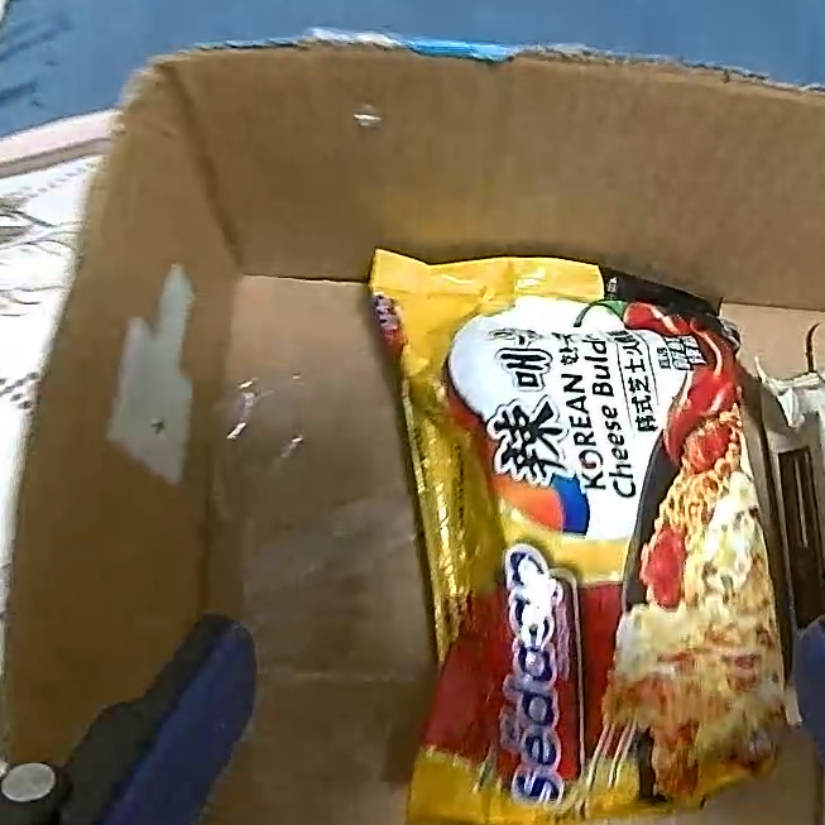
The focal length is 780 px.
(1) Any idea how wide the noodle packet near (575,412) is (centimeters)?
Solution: Approximately 9.7 centimeters.
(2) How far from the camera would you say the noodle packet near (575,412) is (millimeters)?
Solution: Estimated at 215 millimeters.
